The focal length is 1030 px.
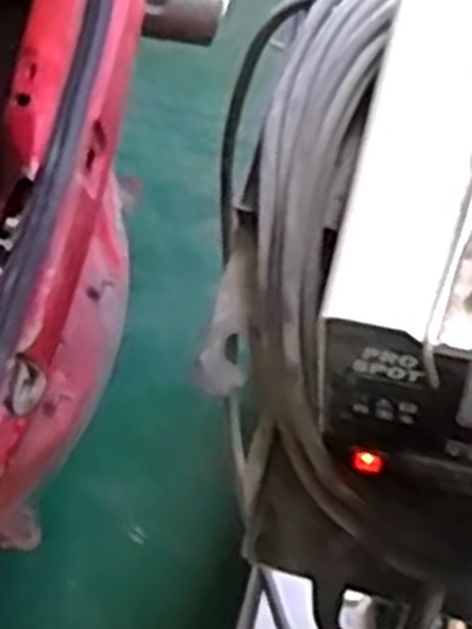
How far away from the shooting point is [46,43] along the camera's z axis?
2.875ft

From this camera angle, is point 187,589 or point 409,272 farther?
point 187,589

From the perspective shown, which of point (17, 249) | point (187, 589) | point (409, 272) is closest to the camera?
point (409, 272)

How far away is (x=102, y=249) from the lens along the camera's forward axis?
1084mm

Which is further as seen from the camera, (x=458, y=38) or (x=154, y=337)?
(x=154, y=337)

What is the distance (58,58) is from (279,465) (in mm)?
377

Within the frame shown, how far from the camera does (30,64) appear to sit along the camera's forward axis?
876 mm

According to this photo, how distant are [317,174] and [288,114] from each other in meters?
0.05

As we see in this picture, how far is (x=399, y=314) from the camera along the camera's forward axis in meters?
0.54

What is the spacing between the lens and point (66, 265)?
87.0cm

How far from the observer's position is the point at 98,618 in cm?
135.8

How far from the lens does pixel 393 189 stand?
0.57 meters

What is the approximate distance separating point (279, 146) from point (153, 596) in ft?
2.63

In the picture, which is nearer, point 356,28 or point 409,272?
point 409,272

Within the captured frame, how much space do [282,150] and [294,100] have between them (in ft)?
0.13

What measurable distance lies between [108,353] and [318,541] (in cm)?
46.1

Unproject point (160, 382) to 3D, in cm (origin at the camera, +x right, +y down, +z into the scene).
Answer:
(-10.8, 9.9, 149.1)

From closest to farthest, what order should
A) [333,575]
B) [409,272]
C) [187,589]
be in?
[409,272] < [333,575] < [187,589]

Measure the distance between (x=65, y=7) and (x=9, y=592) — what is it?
0.80 m

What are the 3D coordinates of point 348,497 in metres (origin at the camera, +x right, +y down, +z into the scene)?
(0.073, 0.118, 0.653)

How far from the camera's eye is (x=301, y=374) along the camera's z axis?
0.67m

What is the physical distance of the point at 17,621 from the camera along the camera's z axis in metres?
1.36

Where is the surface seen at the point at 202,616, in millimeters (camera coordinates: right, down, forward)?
(-48, 412, 1370)
